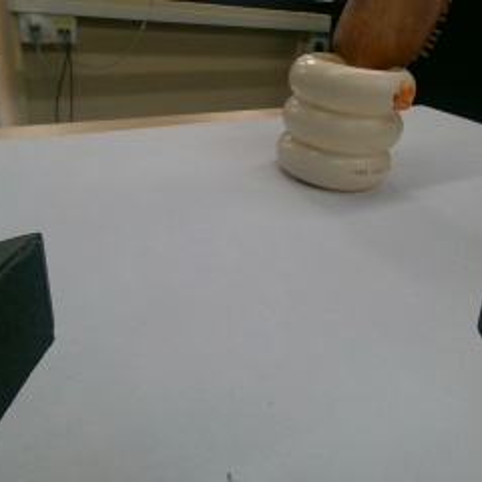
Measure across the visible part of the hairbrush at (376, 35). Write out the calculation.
True size: about 8.4 cm
Edges: (334, 35), (436, 35)
Apparent size = 436 - 334 = 102 px
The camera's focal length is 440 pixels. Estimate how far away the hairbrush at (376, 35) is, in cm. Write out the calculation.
Depth = focal length * true size / apparent size = 440 * 8.4 / 102 = 36.2 cm
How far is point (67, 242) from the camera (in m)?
0.268
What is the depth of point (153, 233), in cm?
28.6
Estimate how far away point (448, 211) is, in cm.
36.6
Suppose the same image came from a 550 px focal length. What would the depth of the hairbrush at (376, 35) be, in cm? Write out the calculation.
Depth = focal length * true size / apparent size = 550 * 8.4 / 102 = 45.3 cm
